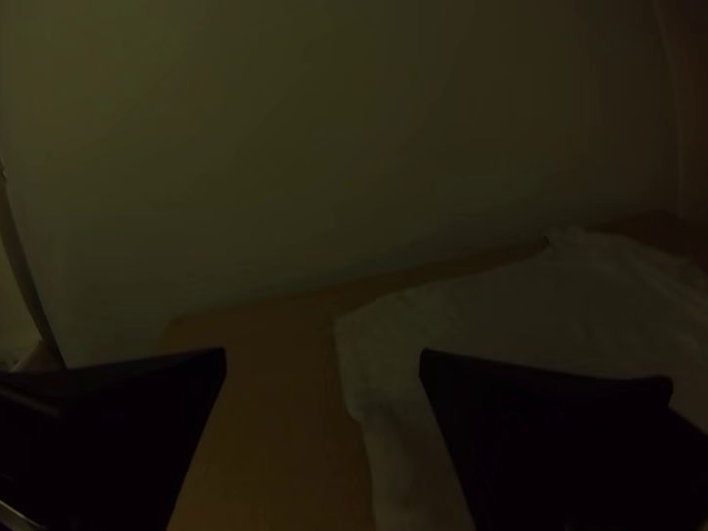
<question>how far is it the spot at pixel <135, 227> to the shirt near <501, 314>
[centimeters] Use a full sentence.</question>
<answer>As the crow flies, the spot at pixel <135, 227> to the shirt near <501, 314> is 57.4 centimeters.</answer>
<question>How far into the scene is the spot at pixel <135, 227>, counting from the camera (centimeters)? Use a full sentence.</question>
<answer>The camera is separated from the spot at pixel <135, 227> by 49.0 centimeters.</answer>
<question>Tell me the distance from the camera to the shirt near <501, 314>. [centimeters] Use a full sentence.</question>
<answer>From the viewpoint of this photo, the shirt near <501, 314> is 38.9 centimeters away.</answer>
<question>quick q: the spot at pixel <523, 147> under 30 centimeters from the cam?</question>
<answer>nope</answer>
